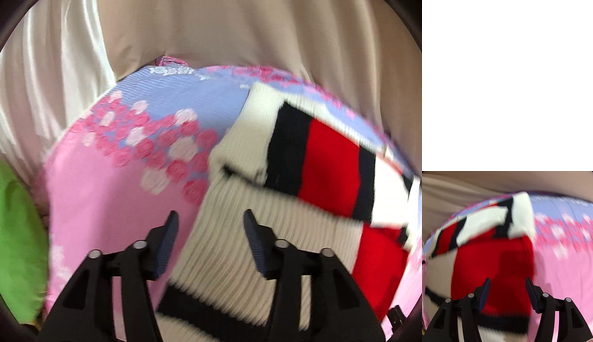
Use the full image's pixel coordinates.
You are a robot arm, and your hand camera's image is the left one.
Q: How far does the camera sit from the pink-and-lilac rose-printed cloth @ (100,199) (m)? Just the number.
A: 0.187
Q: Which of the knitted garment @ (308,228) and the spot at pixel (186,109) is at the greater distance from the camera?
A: spot at pixel (186,109)
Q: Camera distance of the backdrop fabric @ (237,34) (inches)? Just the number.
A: 10.0
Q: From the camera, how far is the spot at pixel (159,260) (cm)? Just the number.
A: 7.0
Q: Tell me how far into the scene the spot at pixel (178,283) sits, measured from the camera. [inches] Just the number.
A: 5.5
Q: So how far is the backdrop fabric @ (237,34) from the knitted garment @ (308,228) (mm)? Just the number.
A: 380
